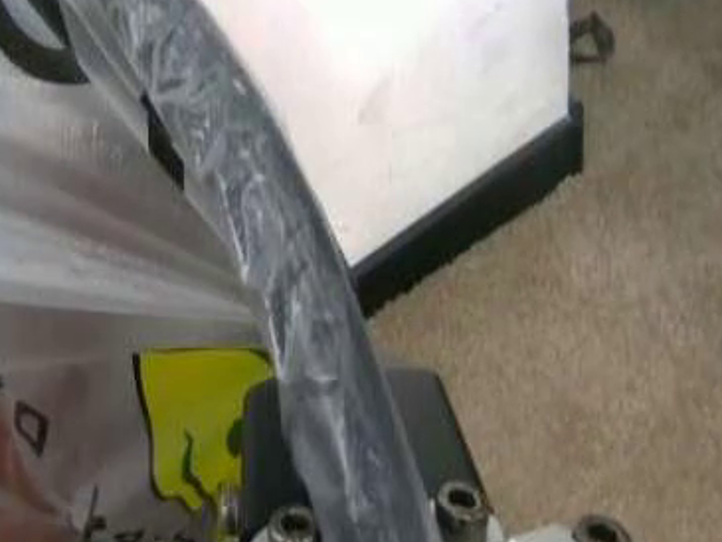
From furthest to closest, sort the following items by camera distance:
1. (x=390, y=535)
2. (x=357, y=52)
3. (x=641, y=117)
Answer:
(x=641, y=117), (x=357, y=52), (x=390, y=535)

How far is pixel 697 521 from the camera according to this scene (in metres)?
0.45

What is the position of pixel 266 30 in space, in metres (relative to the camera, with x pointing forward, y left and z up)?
(0.438, 0.065, 0.120)

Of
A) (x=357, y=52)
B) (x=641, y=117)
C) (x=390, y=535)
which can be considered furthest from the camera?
(x=641, y=117)

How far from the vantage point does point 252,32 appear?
0.43 meters

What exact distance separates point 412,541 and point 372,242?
0.48m

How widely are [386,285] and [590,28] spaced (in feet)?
1.05

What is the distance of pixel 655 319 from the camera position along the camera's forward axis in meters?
0.54

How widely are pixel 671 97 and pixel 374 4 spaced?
0.34 m

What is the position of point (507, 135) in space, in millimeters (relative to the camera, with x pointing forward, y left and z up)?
(583, -121, 85)

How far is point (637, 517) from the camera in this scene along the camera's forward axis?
461mm

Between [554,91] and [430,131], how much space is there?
0.12 m

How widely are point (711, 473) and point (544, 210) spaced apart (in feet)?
0.73

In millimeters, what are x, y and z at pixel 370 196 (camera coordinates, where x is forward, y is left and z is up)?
(543, -6, 45)

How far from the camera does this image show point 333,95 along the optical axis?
48.5 centimetres

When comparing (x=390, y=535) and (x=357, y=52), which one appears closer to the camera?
(x=390, y=535)

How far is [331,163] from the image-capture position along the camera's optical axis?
510mm

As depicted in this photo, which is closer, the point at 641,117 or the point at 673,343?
the point at 673,343

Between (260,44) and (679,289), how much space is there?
35.8 centimetres

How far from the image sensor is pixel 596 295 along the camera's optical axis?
22.12 inches

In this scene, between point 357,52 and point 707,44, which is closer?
point 357,52

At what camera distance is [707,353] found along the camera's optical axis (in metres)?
0.52

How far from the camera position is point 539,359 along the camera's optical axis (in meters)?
0.54
